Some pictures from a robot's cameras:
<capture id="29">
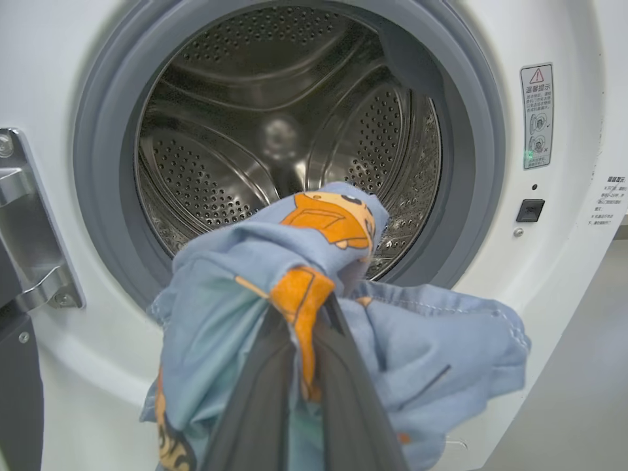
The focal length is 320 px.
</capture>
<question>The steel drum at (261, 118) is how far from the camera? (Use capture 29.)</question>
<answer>49.1 cm</answer>
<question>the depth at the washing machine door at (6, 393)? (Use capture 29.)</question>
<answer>19.3 cm</answer>
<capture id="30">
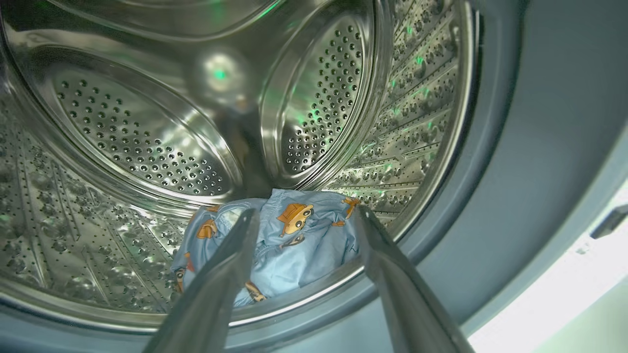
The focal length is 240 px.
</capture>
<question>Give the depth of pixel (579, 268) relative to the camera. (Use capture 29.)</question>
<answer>30.8 cm</answer>
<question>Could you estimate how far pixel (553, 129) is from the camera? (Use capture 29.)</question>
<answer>24.9 cm</answer>
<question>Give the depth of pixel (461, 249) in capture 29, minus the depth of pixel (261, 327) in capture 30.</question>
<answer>7.2 cm</answer>
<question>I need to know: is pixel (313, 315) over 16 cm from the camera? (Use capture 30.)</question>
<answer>Yes</answer>
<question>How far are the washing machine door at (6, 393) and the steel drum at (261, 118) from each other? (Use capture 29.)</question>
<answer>42.4 cm</answer>
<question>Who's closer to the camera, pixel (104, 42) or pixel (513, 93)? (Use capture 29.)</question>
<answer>Pixel (104, 42)</answer>
